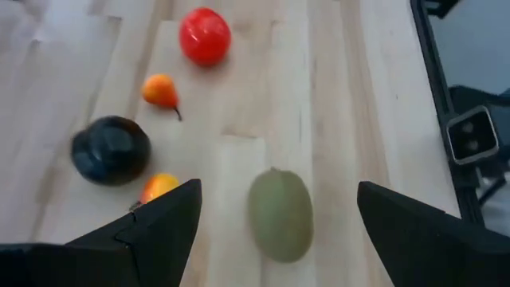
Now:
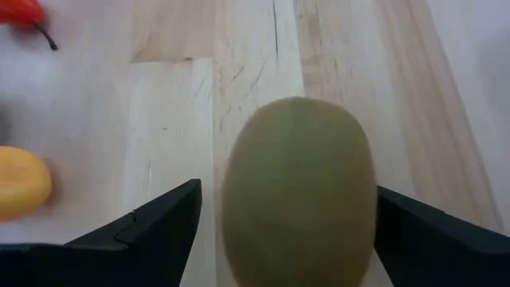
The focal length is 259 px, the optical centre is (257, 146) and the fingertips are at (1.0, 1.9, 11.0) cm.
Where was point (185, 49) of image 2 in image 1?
[251, 131]
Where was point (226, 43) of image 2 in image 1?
[274, 132]
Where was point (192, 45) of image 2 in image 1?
[255, 130]
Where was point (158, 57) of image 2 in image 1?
[237, 134]
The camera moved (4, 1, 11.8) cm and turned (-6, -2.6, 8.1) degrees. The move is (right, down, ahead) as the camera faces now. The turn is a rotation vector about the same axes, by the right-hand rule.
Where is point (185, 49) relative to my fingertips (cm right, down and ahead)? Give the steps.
In image 1: (251, 131)
Lens distortion: small
Corrected for the turn = (251, 131) rotated by (6, 2.6, -8.1) degrees = (259, 104)
Shift in x = 259 - 185 = 74 px
Pixels from centre = 259 - 257 = 2 px
Depth = (focal length * move right - pixels from centre * move ahead) / shift = (259 * 4 - 2 * 11.8) / 74 = (1036 - 23.6) / 74 = 1012.4 / 74 = 13.7 cm
Right of the camera = (x - centre x) * depth / focal length = (185 - 257) * 13.7 / 259 = -3.8 cm
Down from the camera = (y - centre y) * depth / focal length = (49 - 146) * 13.7 / 259 = -5.1 cm
From the fingertips = (right, down, depth) - fingertips = (-3.8, -5.1, 13.7) - (1.0, 1.9, 11.0) = (-4.8, -7.0, 2.7) cm
Would closing now pinch that exact spot? no
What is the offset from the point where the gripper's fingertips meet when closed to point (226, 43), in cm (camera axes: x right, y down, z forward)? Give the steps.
In image 1: (274, 132)
Lens distortion: small
Corrected for the turn = (274, 132) rotated by (6, 2.6, -8.1) degrees = (282, 101)
Shift in y = 101 - 43 = 58 px
Pixels from centre = 101 - 146 = -45 px
Depth = (focal length * move down - pixels from centre * move ahead) / shift = (259 * 1 - (-45) * 11.8) / 58 = (259 - (-531)) / 58 = 790 / 58 = 13.6 cm
Right of the camera = (x - centre x) * depth / focal length = (226 - 257) * 13.6 / 259 = -1.6 cm
Down from the camera = (y - centre y) * depth / focal length = (43 - 146) * 13.6 / 259 = -5.4 cm
From the fingertips = (right, down, depth) - fingertips = (-1.6, -5.4, 13.6) - (1.0, 1.9, 11.0) = (-2.6, -7.3, 2.6) cm
Would closing now pinch that exact spot? no
